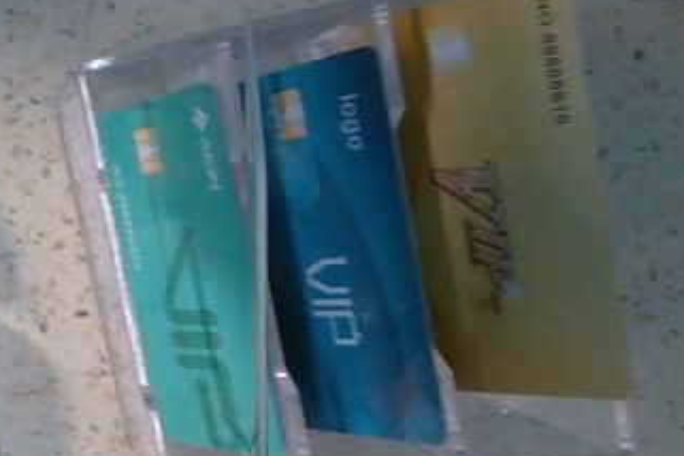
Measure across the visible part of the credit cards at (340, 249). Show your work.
Real size ≈ 8.6 cm
Opposite edges: (307, 56), (373, 438)
Size in the image = √((373 - 307)² + (438 - 56)²) = 388 px
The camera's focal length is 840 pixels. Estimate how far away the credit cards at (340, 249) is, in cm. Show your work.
Depth = focal length × real size / size in the image = 840 × 8.6 / 388 = 18.6 cm
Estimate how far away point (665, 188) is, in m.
0.22
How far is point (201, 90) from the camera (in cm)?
18.3
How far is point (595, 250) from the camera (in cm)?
16.2
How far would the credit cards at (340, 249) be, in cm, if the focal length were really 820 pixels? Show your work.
Depth = focal length × real size / size in the image = 820 × 8.6 / 388 = 18.2 cm
